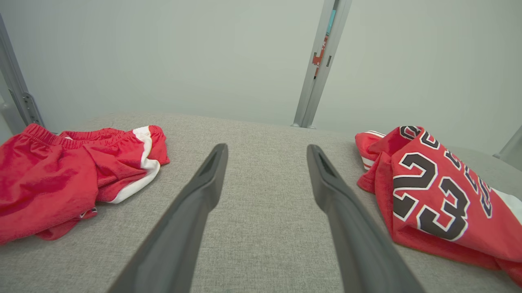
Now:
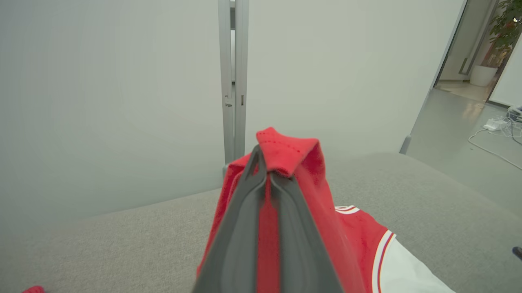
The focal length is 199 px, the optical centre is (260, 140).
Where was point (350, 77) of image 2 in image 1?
[448, 66]
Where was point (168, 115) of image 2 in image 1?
[260, 60]
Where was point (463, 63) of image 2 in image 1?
out of view
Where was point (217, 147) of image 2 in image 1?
[291, 104]
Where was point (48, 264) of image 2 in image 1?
[162, 125]
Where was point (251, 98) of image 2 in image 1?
[337, 61]
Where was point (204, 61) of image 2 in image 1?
[306, 14]
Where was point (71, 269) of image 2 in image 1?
[181, 131]
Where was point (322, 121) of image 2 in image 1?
[403, 107]
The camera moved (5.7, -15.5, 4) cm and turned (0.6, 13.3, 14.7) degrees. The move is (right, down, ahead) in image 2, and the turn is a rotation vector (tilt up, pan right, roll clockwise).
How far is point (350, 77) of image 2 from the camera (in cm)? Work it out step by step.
In image 1: (448, 66)
Lens distortion: too large to triangulate
Depth by eye ≈ 77.4 cm
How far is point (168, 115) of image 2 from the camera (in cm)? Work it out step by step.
In image 1: (260, 60)
Lens distortion: small
Corrected for the turn = (260, 60) rotated by (-0.6, -13.3, -14.7) degrees = (192, 68)
Shift in y = 68 − 115 = -47 px
Pixels from centre = 68 − 140 = -72 px
Depth = (focal length × move down − pixels from centre × move ahead) / shift = (199 × (-15.5) − (-72) × 4) / (-47) = (-3084.5 − (-288)) / (-47) = -2796.5 / (-47) = 59.5 cm
